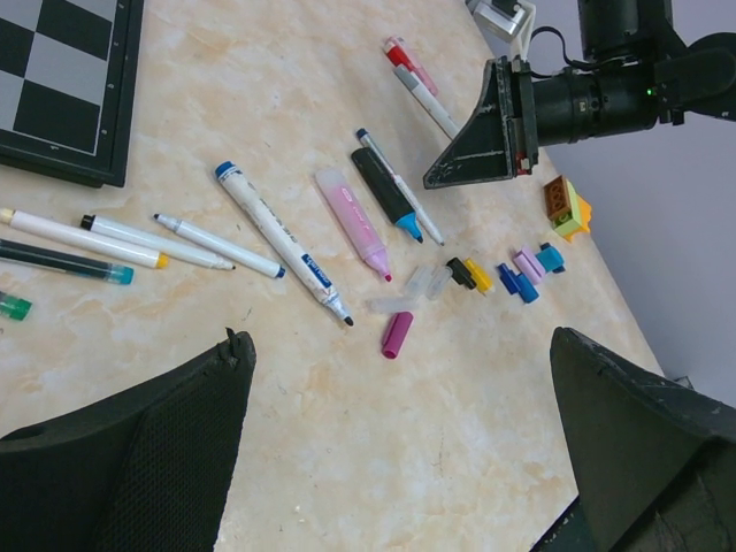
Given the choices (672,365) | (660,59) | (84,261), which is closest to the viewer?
(84,261)

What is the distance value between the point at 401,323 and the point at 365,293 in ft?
0.119

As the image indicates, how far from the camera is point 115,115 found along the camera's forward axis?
296 mm

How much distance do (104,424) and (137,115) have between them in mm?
295

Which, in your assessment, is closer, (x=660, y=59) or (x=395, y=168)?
(x=660, y=59)

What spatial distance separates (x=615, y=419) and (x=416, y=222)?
0.377 meters

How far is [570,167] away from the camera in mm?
796

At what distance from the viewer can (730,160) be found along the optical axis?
0.638 meters

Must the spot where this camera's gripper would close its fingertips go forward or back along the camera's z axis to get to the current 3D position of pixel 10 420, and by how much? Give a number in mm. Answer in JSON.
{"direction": "forward", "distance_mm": 74}

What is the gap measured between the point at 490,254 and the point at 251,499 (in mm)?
350

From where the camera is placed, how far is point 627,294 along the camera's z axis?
29.85 inches

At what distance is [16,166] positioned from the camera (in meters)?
0.262

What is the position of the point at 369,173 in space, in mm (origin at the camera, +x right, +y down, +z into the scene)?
(2, -91, 439)

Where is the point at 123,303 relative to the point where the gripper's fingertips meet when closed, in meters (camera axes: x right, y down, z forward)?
(-0.140, -0.005, 0.123)

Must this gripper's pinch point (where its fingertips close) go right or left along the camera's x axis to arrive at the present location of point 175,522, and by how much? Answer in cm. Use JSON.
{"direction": "left", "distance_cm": 4.9}

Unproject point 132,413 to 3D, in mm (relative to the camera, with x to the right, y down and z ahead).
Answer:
(-40, 24, 89)

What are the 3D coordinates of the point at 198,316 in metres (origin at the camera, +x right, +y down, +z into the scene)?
(-0.097, 0.023, 0.294)

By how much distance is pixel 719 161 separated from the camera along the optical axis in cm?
64.9

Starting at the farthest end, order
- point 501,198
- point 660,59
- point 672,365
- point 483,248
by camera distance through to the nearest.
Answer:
point 672,365 > point 501,198 > point 483,248 > point 660,59

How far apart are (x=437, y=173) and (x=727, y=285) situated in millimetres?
505

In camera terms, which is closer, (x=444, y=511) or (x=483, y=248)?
(x=444, y=511)

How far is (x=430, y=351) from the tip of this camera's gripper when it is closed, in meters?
0.258

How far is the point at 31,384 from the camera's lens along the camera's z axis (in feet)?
0.762

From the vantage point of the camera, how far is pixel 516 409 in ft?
1.432

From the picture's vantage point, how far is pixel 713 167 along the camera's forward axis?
654 mm

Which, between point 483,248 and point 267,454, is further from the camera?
point 483,248

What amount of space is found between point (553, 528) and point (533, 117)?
340 millimetres
